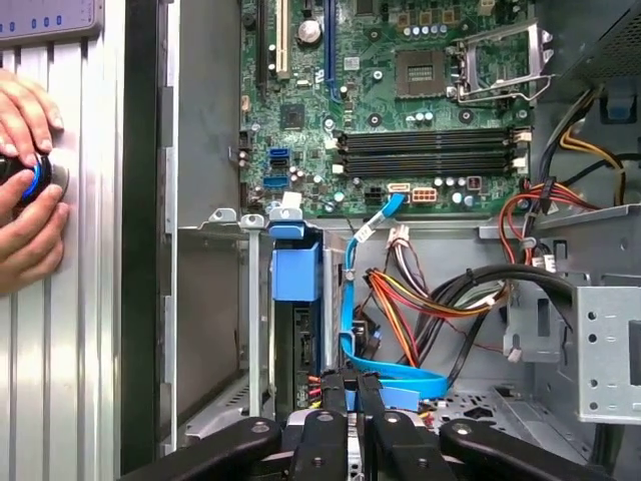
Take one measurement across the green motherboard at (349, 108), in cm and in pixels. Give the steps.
Actual size ≈ 24.0 cm
Opposite edges: (241, 108), (530, 108)
Size in the image = 530 - 241 = 289 px
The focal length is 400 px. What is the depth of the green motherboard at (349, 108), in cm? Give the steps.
Distance = focal length × actual size / size in the image = 400 × 24.0 / 289 = 33.2 cm
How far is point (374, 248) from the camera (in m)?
0.34
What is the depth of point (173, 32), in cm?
20.4
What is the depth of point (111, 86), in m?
0.40
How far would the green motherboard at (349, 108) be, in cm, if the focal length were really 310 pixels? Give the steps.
Distance = focal length × actual size / size in the image = 310 × 24.0 / 289 = 25.7 cm
